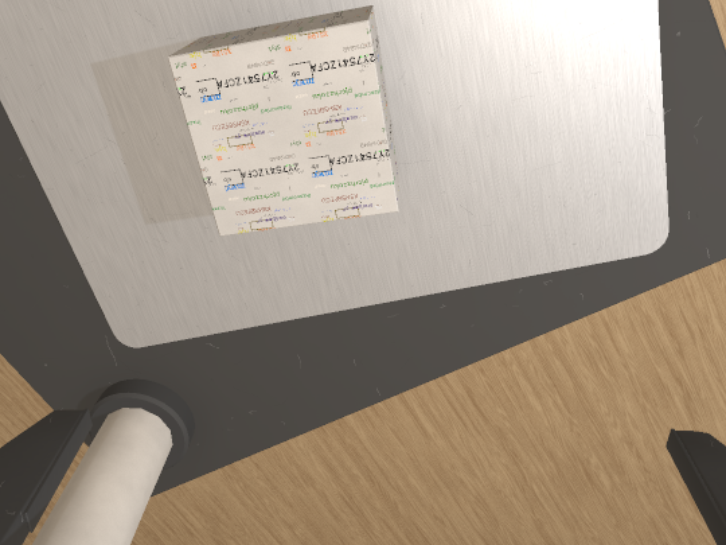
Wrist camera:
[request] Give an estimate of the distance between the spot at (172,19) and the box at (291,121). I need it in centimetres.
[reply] 12.3
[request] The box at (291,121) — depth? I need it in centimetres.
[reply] 38.3
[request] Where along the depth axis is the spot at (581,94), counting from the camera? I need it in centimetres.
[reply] 43.9
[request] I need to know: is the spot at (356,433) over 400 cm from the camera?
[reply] no
